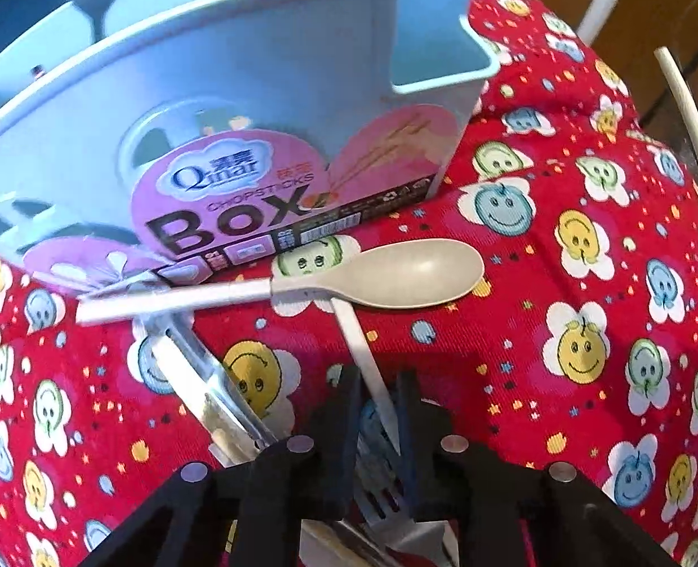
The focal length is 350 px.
Point (x=458, y=123) — depth in centimetres?
=> 10.8
Quick sanity check: the red smiley tablecloth near (x=586, y=262) more than 19 centimeters out from the camera?
=> No
depth from camera for the white chopstick near (x=364, y=353)
[centimetres]
=> 12.5
how about point (x=351, y=558), is it farther than 7 centimeters from the camera
=> Yes
How far is the white chopstick near (x=364, y=353) away from the red smiley tablecloth near (x=586, y=262) in centimetres?
=> 11.2
Point (x=125, y=495) vs point (x=384, y=80): is the first one nearer the camera?
=> No
Find the distance between point (x=352, y=91) and the camera. [centimetres]
=> 7.6
How far away from the viewer does point (x=320, y=230) sit in centimetres?
=> 14.1
